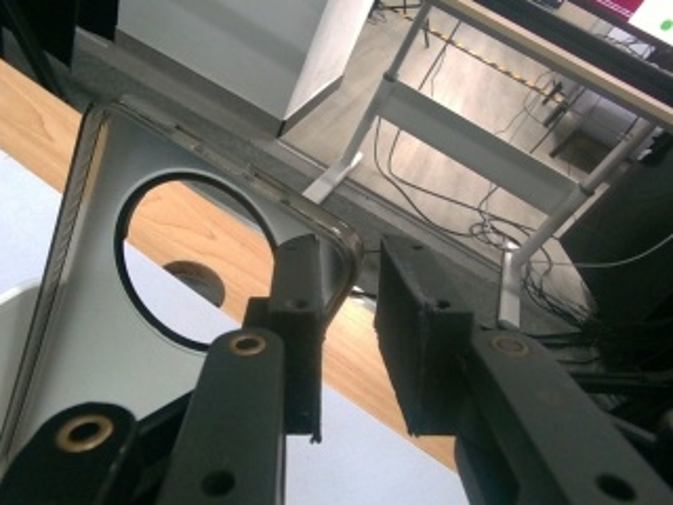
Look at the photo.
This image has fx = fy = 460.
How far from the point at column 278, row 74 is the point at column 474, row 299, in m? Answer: 1.03 meters.
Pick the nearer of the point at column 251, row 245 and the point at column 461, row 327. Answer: The point at column 461, row 327.
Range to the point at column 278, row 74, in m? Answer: 1.63 meters.
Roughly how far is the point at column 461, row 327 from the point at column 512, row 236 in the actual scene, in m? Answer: 2.01 meters.
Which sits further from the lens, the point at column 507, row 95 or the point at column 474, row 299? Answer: The point at column 507, row 95.
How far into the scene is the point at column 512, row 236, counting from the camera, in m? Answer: 1.95 meters.
